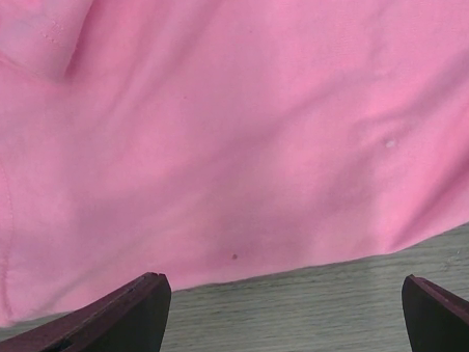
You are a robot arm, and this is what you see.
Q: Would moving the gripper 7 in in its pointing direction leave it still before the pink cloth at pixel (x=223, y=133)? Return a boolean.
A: false
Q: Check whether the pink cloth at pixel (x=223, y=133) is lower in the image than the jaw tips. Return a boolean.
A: false
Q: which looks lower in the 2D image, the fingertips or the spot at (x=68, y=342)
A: the spot at (x=68, y=342)
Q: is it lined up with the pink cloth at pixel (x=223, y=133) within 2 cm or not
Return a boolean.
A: false
